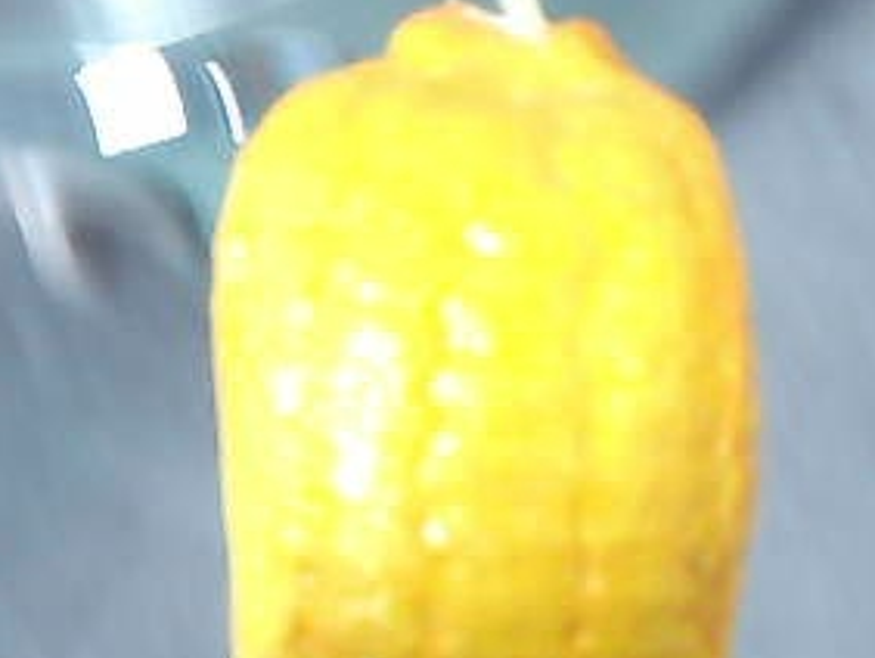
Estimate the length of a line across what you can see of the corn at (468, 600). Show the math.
Actual size ≈ 3.6 cm
Endpoints: (231, 600), (733, 600)
Size in pixels = 733 - 231 = 502 px
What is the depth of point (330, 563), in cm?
9.1
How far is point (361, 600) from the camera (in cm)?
9.1
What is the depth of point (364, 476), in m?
0.089
